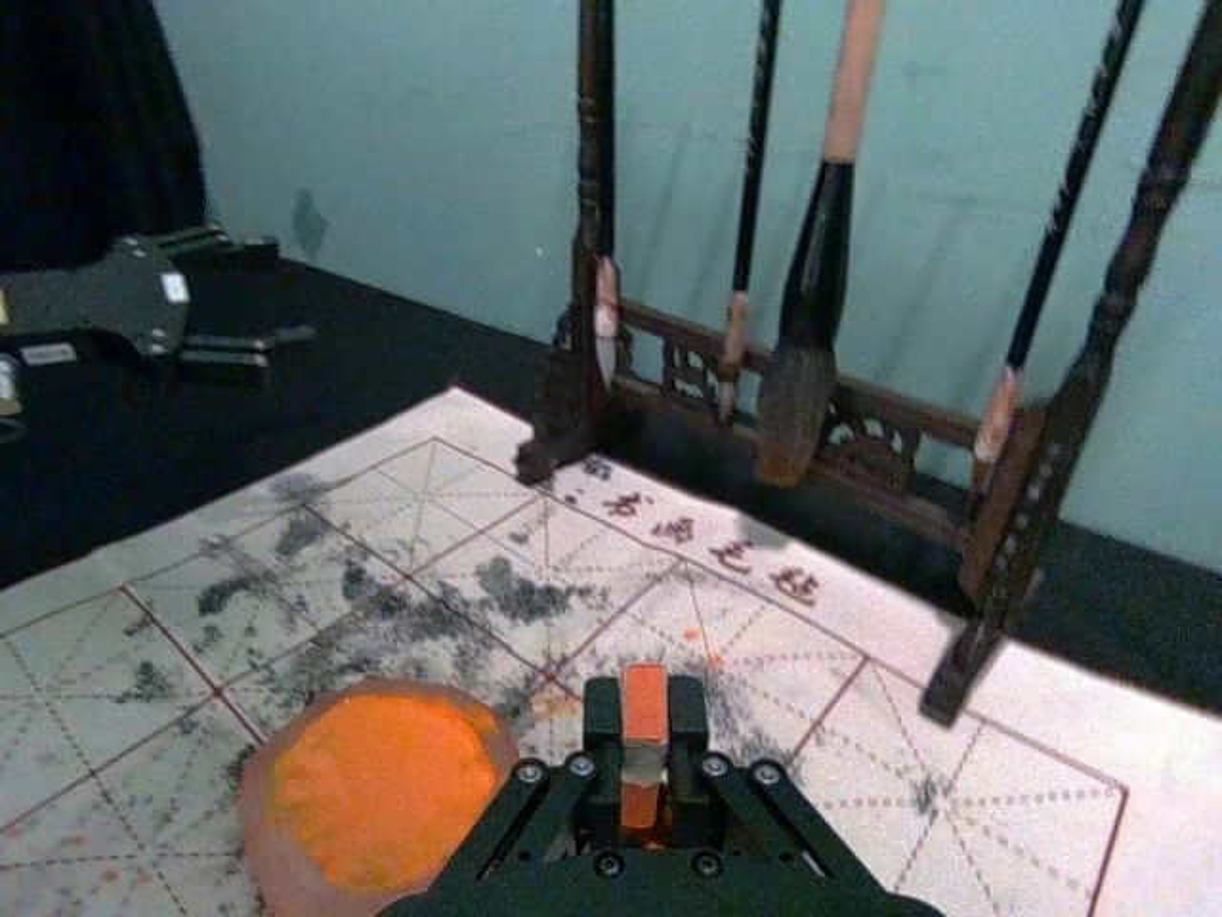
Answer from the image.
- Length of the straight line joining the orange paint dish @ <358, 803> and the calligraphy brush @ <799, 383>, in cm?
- About 22.9cm.
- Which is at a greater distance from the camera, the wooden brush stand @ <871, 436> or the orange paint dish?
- The more distant is the wooden brush stand.
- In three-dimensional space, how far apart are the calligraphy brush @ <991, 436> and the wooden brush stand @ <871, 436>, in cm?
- approx 5.9cm
